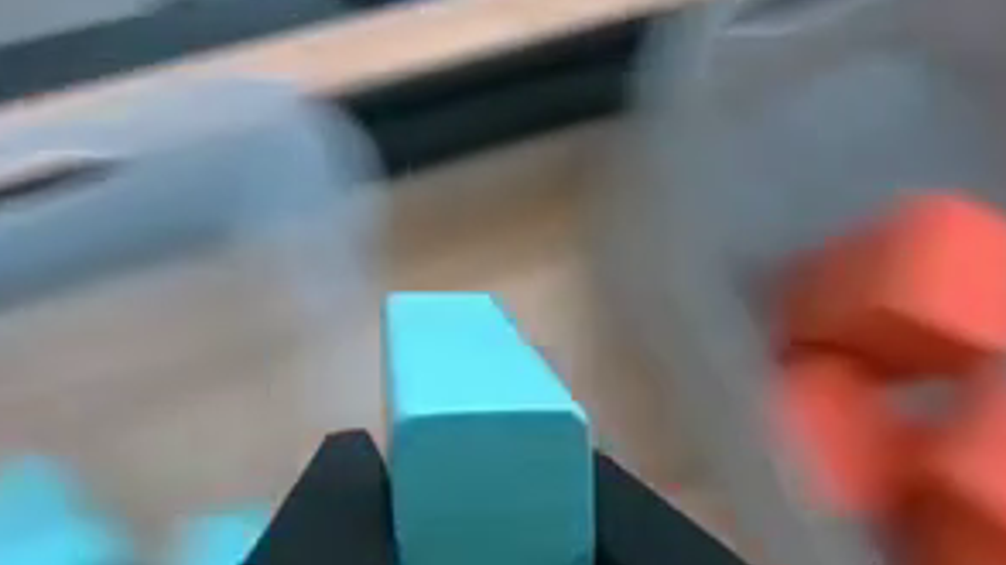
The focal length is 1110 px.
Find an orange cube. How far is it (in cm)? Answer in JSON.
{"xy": [922, 292], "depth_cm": 22.8}
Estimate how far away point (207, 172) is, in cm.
23.8
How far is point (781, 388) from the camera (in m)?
0.265
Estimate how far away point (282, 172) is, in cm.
23.5
